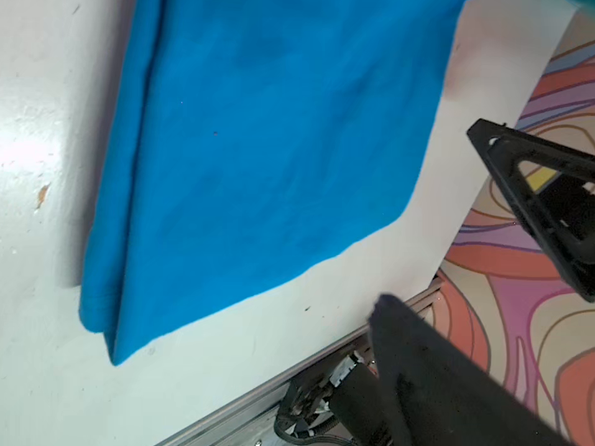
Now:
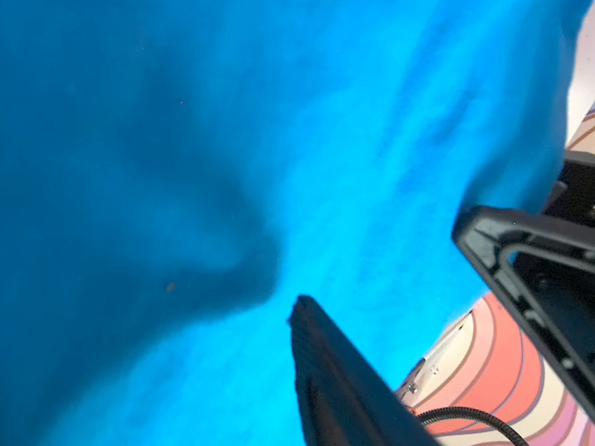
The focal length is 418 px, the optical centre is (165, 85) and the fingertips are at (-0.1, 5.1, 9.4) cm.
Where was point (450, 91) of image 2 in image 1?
[363, 67]
